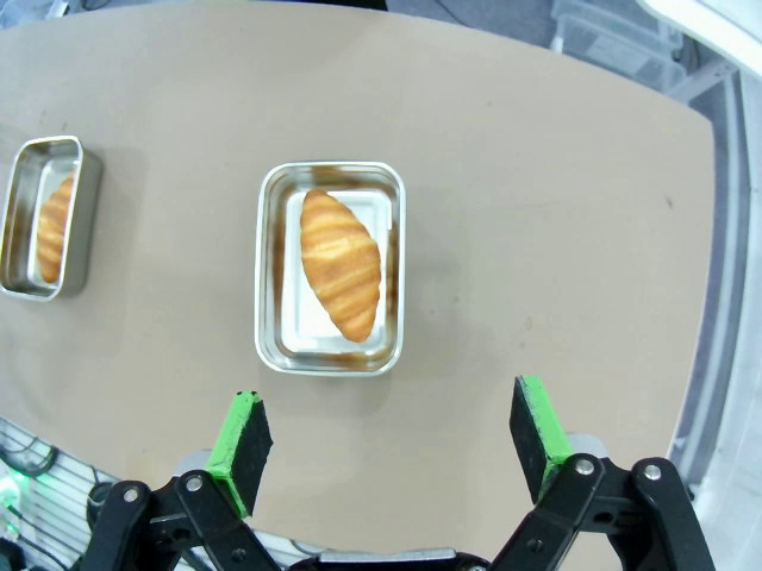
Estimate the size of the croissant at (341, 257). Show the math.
Actual size ≈ 11.7 cm
Edges: (341, 204), (341, 332)
Size in the image = 332 - 204 = 128 px
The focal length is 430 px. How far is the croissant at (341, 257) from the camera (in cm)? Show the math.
Depth = focal length · actual size / size in the image = 430 · 11.7 / 128 = 39.3 cm
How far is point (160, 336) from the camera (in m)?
0.42
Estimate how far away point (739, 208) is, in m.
1.31
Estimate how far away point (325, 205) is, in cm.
38.4
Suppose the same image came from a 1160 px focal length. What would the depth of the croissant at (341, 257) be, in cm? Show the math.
Depth = focal length · actual size / size in the image = 1160 · 11.7 / 128 = 106.0 cm
